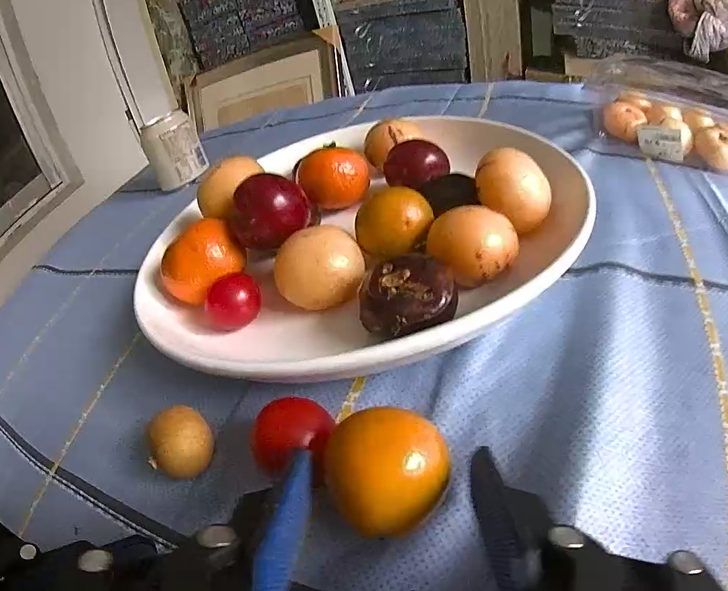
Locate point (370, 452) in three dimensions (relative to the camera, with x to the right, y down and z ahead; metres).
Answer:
(0.001, 0.041, 0.104)

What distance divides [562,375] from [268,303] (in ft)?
0.465

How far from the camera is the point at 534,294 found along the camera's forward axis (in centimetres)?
13.1

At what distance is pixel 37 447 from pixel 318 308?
0.650ft

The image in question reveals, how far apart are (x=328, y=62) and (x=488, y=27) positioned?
0.493m

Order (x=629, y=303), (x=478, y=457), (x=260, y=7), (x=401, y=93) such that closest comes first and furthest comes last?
(x=478, y=457)
(x=629, y=303)
(x=401, y=93)
(x=260, y=7)

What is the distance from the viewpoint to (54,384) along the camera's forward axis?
0.226 meters

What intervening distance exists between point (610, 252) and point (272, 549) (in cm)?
20.5

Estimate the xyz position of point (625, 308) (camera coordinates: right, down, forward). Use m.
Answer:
(0.116, 0.002, 0.160)

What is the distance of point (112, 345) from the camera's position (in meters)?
0.238

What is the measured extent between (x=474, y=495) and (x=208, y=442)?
102 millimetres

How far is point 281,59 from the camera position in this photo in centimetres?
119.6

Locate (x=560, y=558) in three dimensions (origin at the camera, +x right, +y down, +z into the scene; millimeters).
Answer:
(38, 51, 63)

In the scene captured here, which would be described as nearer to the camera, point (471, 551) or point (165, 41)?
point (471, 551)

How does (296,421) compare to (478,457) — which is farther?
(296,421)

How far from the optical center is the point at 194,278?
19.6cm

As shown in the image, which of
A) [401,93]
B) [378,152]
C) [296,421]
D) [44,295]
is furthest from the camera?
[401,93]

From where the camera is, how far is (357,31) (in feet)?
3.778

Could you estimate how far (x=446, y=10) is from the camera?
3.351 ft

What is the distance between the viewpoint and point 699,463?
10.0cm

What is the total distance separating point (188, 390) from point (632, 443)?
0.631 ft

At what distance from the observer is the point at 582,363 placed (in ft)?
0.477
